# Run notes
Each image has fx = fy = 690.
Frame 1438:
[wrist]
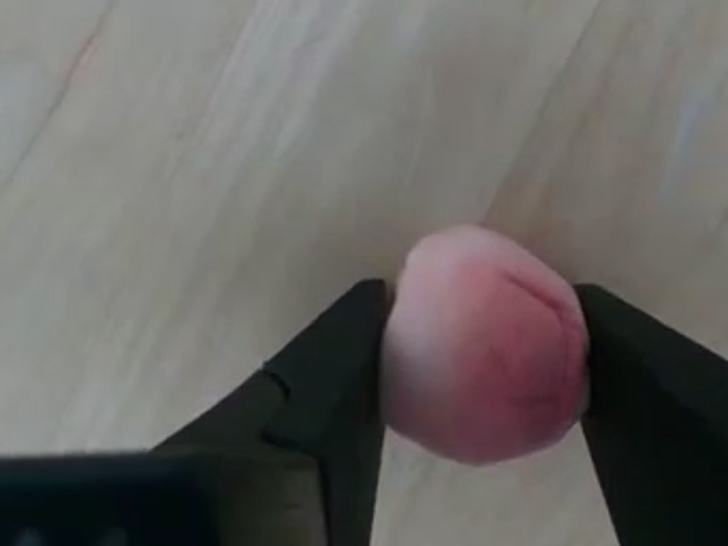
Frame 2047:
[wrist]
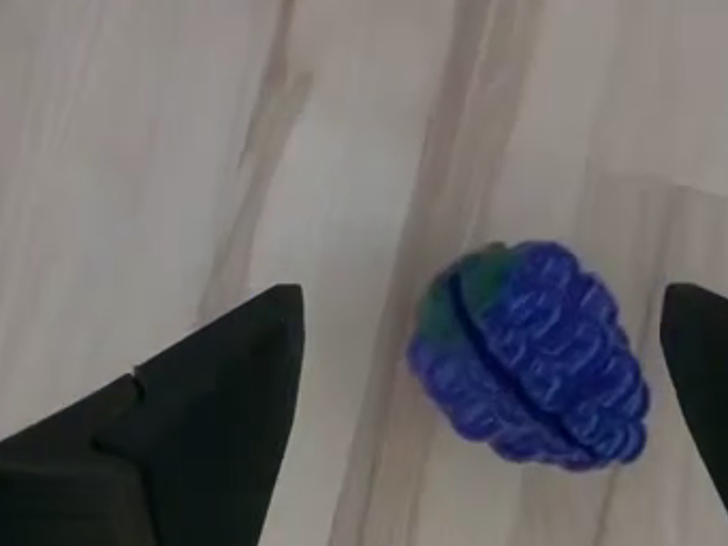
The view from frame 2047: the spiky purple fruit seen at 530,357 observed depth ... 147 mm
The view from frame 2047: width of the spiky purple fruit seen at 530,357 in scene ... 45 mm
